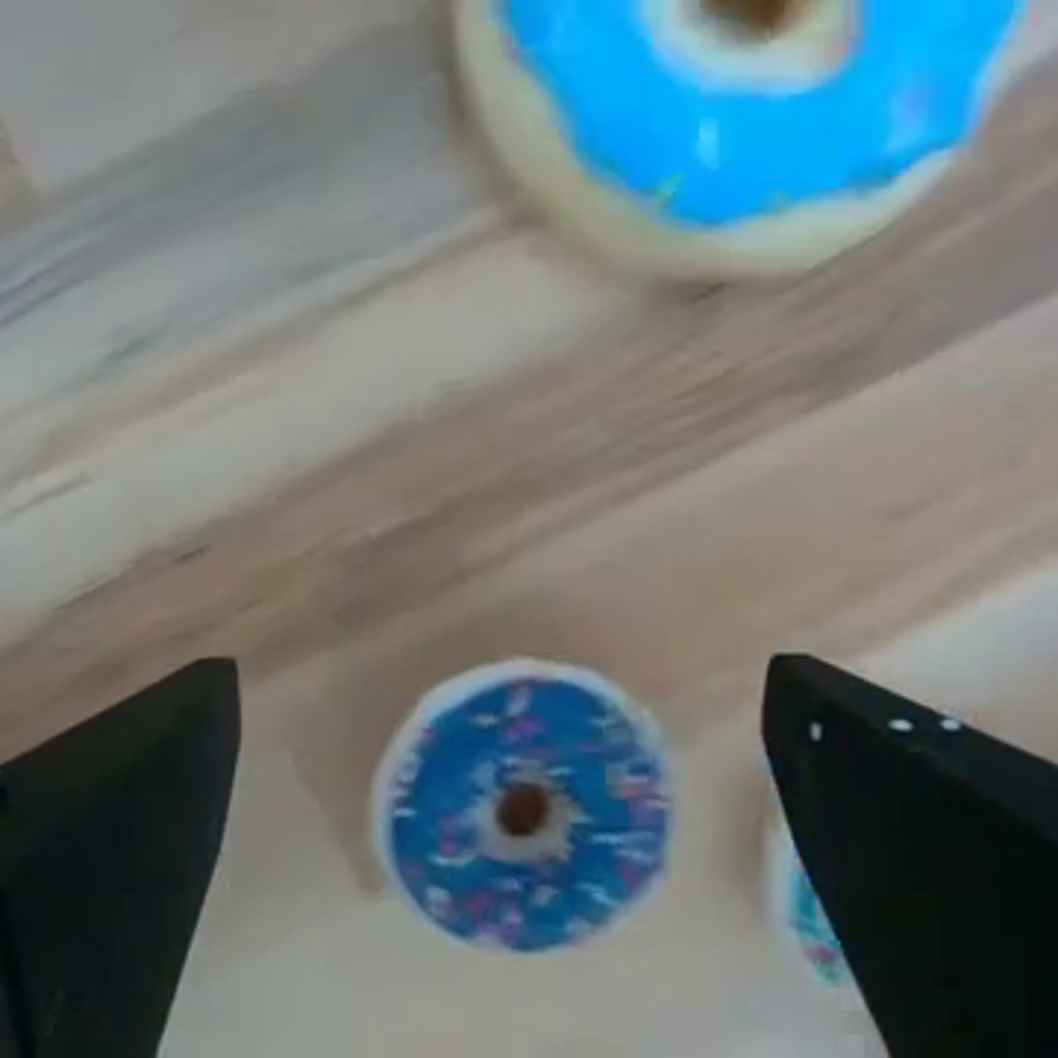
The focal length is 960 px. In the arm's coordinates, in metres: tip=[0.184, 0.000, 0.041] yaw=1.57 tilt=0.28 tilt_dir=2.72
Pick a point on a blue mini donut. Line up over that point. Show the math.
Blue mini donut: at (530, 730)
Where the gripper would land: (445, 620)
Gap right in the image: about 0.011 m
Gap up in the image: about -0.015 m
Image right, in the arm's axes = (cos(yaw), sin(yaw)) = (cos(1.57), sin(1.57)) = (0.001, 1.000)
Image up, in the arm's axes = (-sin(yaw), cos(yaw)) = (-1.000, 0.001)
Move = gap right * image right + gap up * image up = 0.011 * (0.001, 1.000) + (-0.015) * (-1.000, 0.001) = (0.015, 0.011) m
Target = tip + move = (0.184, 0.000) + (0.015, 0.011) = (0.199, 0.011) m
Length of the move = sqrt(0.015^2 + 0.011^2) = 0.019 m
Lined up already (within 0.02 m)? 0.019 < 0.02, so yes
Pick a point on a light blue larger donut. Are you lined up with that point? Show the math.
Light blue larger donut: at (727, 151)
Where the gripper would land: (445, 620)
Gap right in the image: about 0.036 m
Gap up in the image: about 0.071 m
Image right, in the arm's axes = (cos(yaw), sin(yaw)) = (cos(1.57), sin(1.57)) = (0.001, 1.000)
Image up, in the arm's axes = (-sin(yaw), cos(yaw)) = (-1.000, 0.001)
Move = gap right * image right + gap up * image up = 0.036 * (0.001, 1.000) + 0.071 * (-1.000, 0.001) = (-0.071, 0.036) m
Target = tip + move = (0.184, 0.000) + (-0.071, 0.036) = (0.113, 0.036) m
Length of the move = sqrt((-0.071)^2 + 0.036^2) = 0.080 m
Lined up (within 0.02 m)? 0.080 >= 0.02, so no
